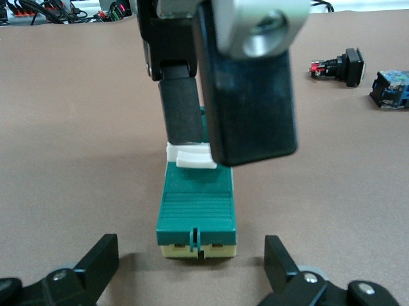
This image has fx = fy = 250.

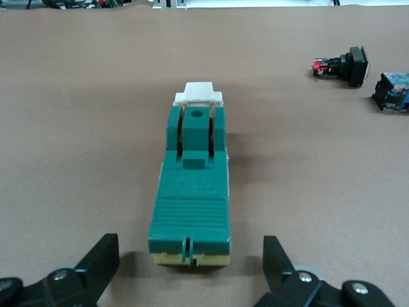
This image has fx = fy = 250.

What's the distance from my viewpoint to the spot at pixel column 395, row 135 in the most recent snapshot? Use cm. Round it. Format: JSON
{"estimate_cm": 24}
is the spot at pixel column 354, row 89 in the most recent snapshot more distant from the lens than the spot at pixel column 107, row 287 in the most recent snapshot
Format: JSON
{"estimate": true}
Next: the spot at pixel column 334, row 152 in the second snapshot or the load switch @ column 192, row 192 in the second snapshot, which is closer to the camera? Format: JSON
{"estimate": "load switch @ column 192, row 192 in the second snapshot"}
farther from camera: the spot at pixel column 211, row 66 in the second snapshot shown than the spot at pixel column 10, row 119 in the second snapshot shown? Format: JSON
{"estimate": true}
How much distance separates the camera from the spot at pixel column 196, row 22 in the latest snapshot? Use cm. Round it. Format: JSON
{"estimate_cm": 52}
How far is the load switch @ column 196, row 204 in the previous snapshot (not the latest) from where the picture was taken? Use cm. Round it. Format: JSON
{"estimate_cm": 14}
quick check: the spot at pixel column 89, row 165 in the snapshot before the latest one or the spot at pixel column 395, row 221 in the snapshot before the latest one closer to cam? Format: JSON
{"estimate": "spot at pixel column 395, row 221 in the snapshot before the latest one"}
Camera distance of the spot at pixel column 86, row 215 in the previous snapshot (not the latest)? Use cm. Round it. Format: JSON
{"estimate_cm": 18}
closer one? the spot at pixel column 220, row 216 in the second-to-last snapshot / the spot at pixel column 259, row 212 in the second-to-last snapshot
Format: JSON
{"estimate": "spot at pixel column 220, row 216 in the second-to-last snapshot"}
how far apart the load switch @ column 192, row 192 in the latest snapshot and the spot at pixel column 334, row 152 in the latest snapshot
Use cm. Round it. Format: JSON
{"estimate_cm": 15}
